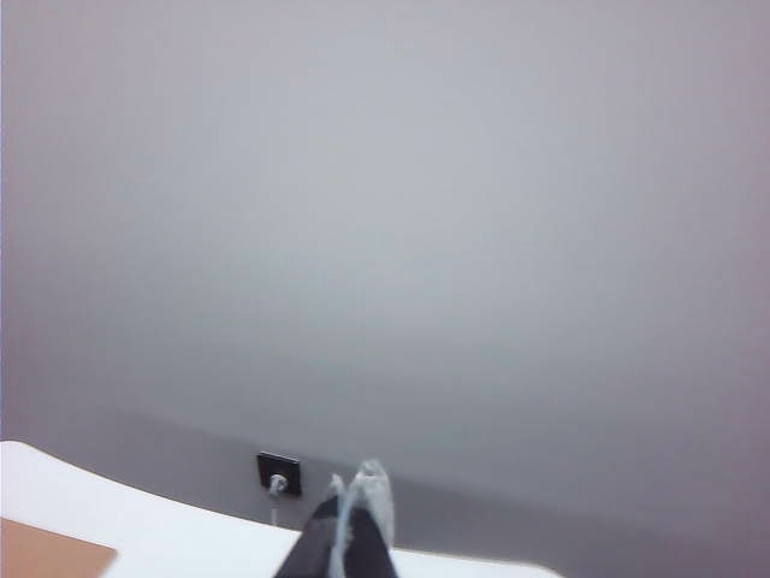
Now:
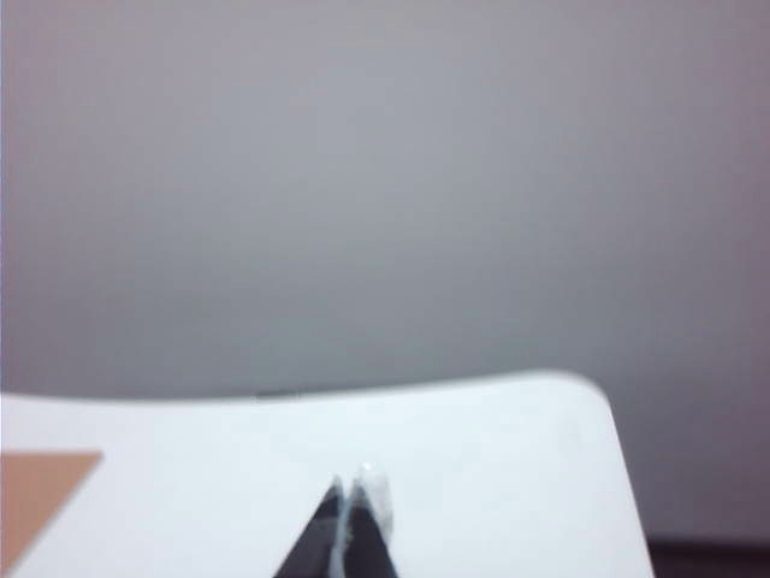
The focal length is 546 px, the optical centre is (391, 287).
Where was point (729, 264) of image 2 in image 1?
[734, 454]
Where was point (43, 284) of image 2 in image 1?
[84, 309]
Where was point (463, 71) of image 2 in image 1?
[519, 230]
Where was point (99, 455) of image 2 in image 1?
[115, 553]
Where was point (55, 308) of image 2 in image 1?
[90, 332]
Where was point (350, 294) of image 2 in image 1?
[369, 389]
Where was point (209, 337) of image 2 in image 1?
[227, 392]
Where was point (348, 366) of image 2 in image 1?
[352, 450]
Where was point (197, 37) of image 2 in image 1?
[279, 141]
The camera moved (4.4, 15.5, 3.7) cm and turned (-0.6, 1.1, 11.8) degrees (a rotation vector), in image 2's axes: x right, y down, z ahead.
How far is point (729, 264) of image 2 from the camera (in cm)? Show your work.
Same point in image 1: (734, 454)
Lens distortion: small
Without the rotation = (734, 454) rotated by (0.6, -1.1, -11.8) degrees = (745, 374)
Shift in y = 374 − 264 = 110 px
Pixels from centre = 374 − 287 = 87 px
Depth = (focal length × move down − pixels from centre × move ahead) ÷ shift = (546 × 15.5 − 87 × 3.7) ÷ 110 = (8463 − 321.9) ÷ 110 = 8141.1 ÷ 110 = 74.0 cm
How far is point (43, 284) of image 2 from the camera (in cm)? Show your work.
Same point in image 1: (84, 309)
Lens distortion: small
Without the rotation = (84, 309) rotated by (0.6, -1.1, -11.8) degrees = (81, 368)
Shift in y = 368 − 284 = 84 px
Pixels from centre = 368 − 287 = 81 px
Depth = (focal length × move down − pixels from centre × move ahead) ÷ shift = (546 × 15.5 − 81 × 3.7) ÷ 84 = (8463 − 299.7) ÷ 84 = 8163.3 ÷ 84 = 97.2 cm
